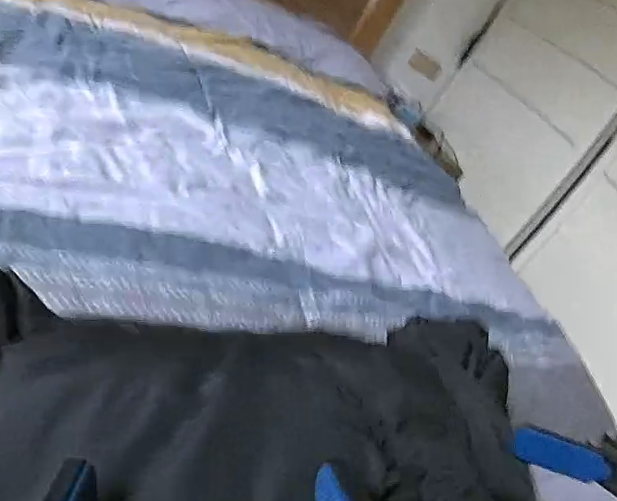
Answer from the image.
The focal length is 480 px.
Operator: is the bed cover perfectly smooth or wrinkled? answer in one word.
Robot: wrinkled
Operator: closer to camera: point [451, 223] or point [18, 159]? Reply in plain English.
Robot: Point [18, 159].
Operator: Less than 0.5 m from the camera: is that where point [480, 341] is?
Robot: Yes
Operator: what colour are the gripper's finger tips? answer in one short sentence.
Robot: the gripper's finger tips are blue.
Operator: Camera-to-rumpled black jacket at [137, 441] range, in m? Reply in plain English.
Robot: About 0.142 m.
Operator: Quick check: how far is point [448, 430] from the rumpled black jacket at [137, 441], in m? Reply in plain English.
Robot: My estimate is 0.146 m.
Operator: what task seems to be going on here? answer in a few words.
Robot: handling clothing on a bed
